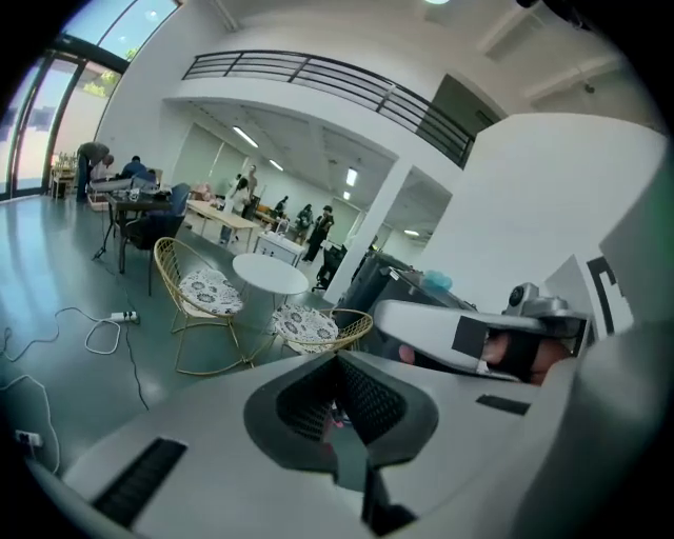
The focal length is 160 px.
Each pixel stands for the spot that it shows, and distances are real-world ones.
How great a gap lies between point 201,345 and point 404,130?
3.617 m

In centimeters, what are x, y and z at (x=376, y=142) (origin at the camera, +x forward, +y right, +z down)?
(199.1, 59.7, -195.2)

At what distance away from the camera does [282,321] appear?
918 millimetres

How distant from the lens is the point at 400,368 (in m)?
0.076

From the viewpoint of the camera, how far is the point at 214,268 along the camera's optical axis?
1.837 meters

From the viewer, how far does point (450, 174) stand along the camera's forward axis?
2053mm

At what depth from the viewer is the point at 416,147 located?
1979 millimetres

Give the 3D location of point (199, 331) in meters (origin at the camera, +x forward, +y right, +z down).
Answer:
(1.006, -1.106, 0.482)

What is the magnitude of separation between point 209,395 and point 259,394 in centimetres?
2.3

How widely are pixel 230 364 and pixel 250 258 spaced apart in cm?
79.4

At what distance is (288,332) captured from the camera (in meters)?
0.846

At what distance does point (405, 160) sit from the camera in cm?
203.7

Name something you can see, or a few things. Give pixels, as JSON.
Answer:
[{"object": "table", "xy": [270, 275]}]

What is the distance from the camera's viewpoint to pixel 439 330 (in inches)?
3.02
